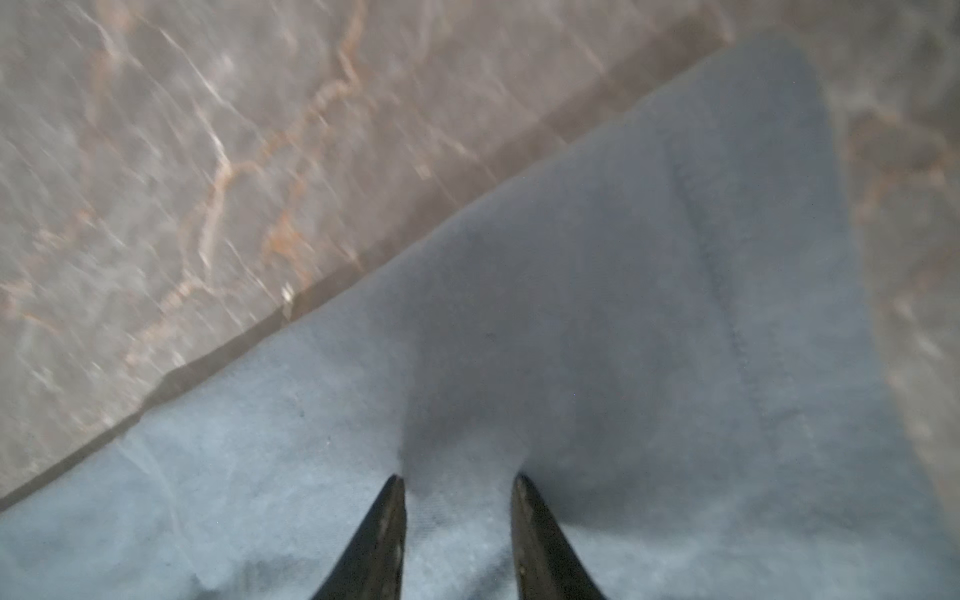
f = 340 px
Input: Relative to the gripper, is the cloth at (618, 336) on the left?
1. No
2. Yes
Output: 1.
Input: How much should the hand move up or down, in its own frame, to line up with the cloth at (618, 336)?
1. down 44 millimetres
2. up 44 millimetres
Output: 2.
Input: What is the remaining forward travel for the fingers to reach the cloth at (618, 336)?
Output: 6 millimetres
